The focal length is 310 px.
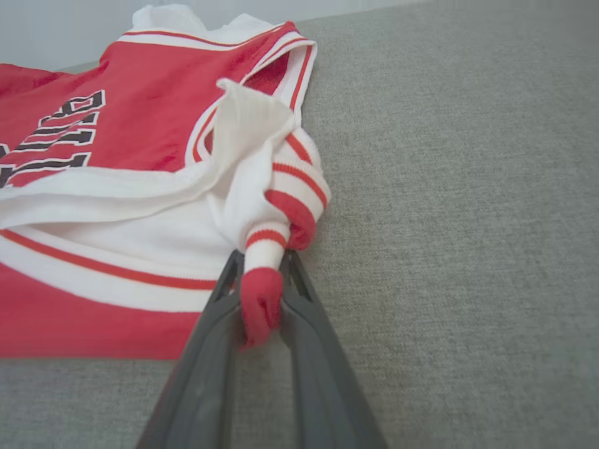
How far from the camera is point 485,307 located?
109mm

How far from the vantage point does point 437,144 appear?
16.0 cm

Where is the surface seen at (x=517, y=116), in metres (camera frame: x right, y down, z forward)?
(0.113, -0.056, 0.169)

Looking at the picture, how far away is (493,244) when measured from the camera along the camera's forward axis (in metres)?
0.12

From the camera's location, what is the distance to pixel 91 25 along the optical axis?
0.46 m

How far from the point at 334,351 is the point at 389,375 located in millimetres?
45

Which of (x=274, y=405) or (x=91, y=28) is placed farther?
(x=91, y=28)

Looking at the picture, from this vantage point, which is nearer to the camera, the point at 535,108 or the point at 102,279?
the point at 102,279

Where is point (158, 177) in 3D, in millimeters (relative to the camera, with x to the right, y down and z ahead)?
(-58, -20, 124)

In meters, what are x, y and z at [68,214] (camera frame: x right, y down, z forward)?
(-0.096, -0.005, 0.119)

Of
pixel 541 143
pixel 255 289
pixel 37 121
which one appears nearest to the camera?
pixel 255 289

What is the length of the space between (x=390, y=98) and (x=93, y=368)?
20.0 centimetres

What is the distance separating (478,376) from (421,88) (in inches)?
6.33

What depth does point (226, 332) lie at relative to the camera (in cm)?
7.0

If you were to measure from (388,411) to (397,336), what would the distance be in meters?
0.02

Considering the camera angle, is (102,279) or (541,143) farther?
(541,143)

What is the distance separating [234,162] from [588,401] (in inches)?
5.37

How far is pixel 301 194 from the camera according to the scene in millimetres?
104

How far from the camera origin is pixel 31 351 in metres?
0.11

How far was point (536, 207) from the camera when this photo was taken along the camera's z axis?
0.13m

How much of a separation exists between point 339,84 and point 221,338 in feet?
0.59

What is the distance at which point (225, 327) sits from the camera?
0.07 metres

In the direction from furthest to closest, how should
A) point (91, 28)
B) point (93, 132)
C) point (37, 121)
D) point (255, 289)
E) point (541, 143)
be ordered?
point (91, 28), point (37, 121), point (93, 132), point (541, 143), point (255, 289)
